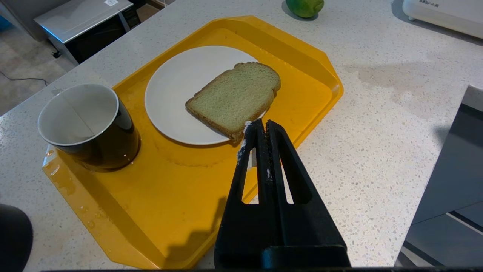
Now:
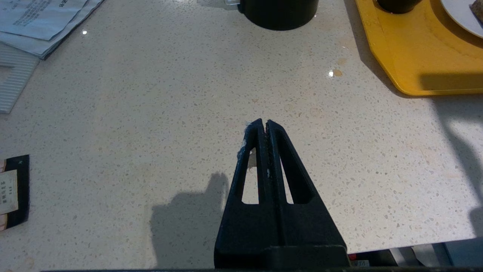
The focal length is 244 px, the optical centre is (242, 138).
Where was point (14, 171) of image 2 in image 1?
out of view
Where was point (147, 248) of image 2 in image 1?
out of view
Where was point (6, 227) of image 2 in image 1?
out of view
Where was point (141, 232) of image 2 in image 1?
out of view
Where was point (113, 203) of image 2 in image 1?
out of view
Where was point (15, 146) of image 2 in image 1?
out of view
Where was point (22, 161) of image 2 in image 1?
out of view
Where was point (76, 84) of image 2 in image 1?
out of view
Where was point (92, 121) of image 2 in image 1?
out of view
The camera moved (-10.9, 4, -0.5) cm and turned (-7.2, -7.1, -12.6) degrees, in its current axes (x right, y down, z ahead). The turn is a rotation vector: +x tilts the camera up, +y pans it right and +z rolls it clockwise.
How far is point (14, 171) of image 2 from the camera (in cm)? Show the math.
In image 1: out of view, so can't triangulate
Estimated depth ≈ 30.6 cm
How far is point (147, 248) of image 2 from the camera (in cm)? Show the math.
In image 1: out of view, so can't triangulate
Estimated depth ≈ 27.5 cm
